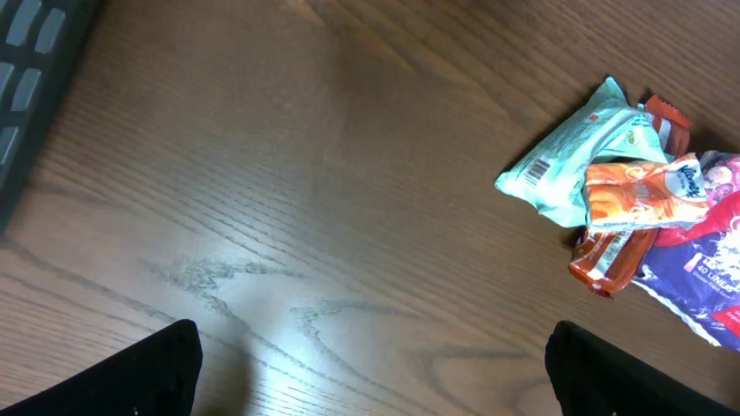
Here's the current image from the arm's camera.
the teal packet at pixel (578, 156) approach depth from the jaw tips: 19.3 cm
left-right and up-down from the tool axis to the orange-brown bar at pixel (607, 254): 19.1 cm to the right, 9.5 cm down
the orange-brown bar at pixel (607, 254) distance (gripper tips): 28.2 cm
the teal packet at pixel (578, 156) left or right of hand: Right
